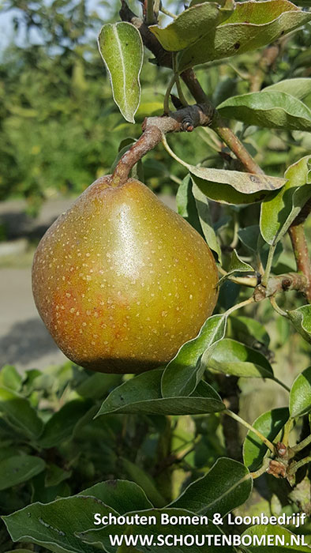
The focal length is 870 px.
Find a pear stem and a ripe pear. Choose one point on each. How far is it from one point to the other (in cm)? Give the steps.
Pear stem: at (158, 134), depth ≈ 35.8 cm
Ripe pear: at (122, 280), depth ≈ 35.3 cm
Difference across the image ≈ 6.1 cm
Depth difference = 35.8 − 35.3 = 0.5 cm
Straight-line distance = √(difference across the image² + depth difference²) = √(6.1² + 0.5²) = 6.1 cm
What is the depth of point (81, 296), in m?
0.36
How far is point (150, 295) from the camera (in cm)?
35.7
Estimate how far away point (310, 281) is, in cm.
41.5
